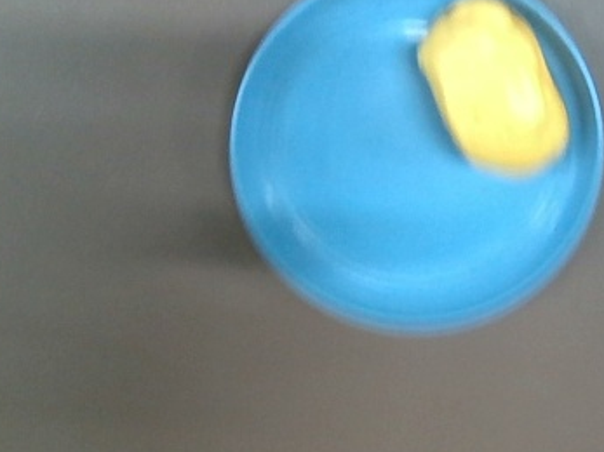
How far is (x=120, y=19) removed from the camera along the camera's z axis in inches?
14.70

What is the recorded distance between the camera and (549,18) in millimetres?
323

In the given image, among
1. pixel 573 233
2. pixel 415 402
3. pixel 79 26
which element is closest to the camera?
pixel 573 233

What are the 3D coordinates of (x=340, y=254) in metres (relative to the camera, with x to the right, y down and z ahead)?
(0.023, 0.016, 0.385)

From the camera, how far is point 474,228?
0.37 meters

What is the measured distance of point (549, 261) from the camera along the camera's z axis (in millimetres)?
356

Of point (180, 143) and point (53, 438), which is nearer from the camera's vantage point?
point (180, 143)

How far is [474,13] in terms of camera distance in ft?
1.03

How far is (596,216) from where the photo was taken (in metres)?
0.36

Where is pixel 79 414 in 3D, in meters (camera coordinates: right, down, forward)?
(-0.142, 0.122, 0.454)

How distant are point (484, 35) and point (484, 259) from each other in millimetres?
127

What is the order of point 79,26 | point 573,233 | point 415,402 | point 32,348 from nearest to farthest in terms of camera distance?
point 573,233, point 79,26, point 415,402, point 32,348

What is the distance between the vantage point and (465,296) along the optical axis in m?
0.38

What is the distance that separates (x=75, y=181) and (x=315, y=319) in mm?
159

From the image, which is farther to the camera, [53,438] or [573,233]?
[53,438]

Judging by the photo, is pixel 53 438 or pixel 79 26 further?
pixel 53 438

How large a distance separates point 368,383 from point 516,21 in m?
0.23

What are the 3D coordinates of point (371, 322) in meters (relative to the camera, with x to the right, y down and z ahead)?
(0.041, 0.056, 0.387)

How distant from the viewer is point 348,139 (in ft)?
1.21

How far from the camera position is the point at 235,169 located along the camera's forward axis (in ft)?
1.21

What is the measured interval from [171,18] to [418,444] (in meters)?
0.29

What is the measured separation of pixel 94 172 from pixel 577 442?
1.097 ft
